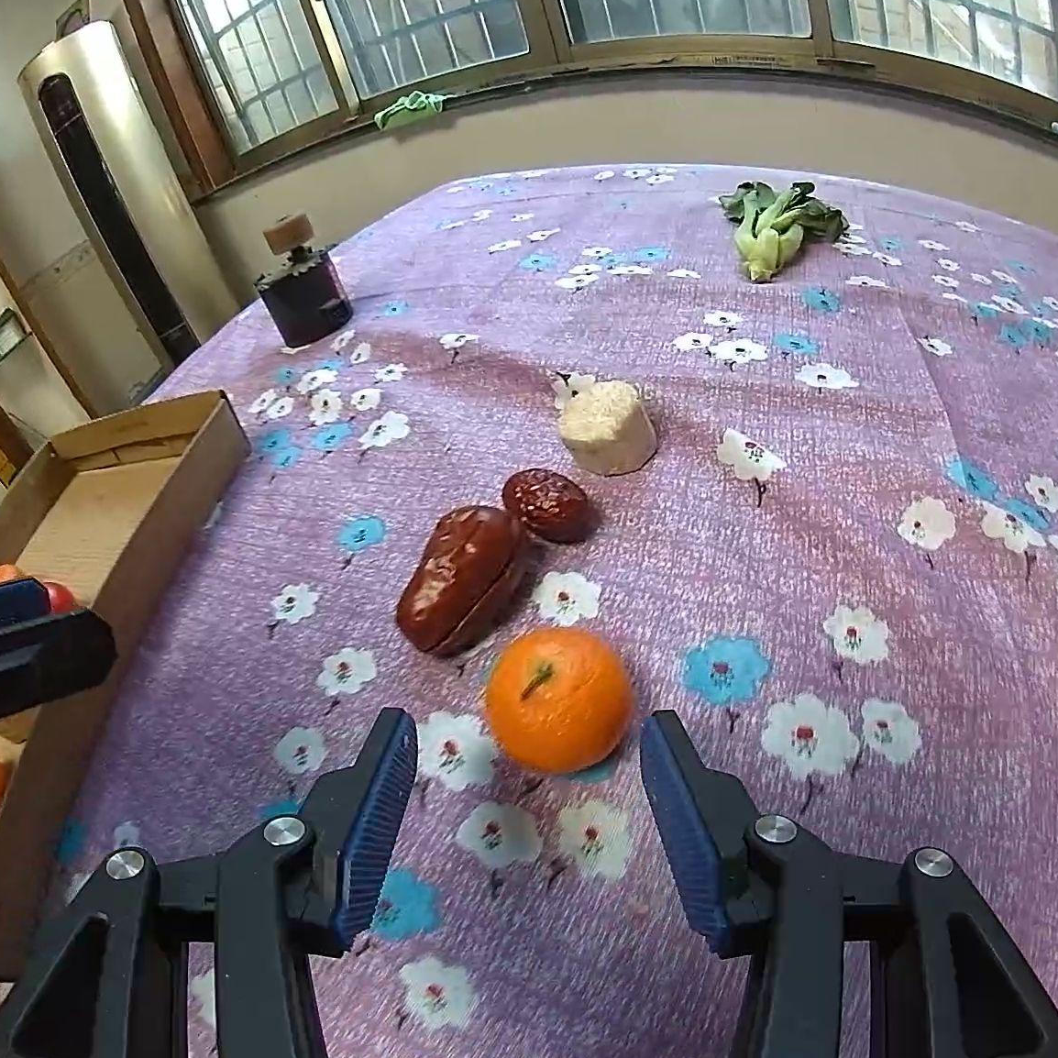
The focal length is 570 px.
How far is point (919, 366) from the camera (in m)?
0.20
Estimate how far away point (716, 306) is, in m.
0.27
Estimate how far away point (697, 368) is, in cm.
23.1
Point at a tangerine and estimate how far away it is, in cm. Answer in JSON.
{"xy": [557, 692], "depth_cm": 12.5}
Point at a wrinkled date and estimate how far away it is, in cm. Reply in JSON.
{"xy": [553, 506], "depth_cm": 17.8}
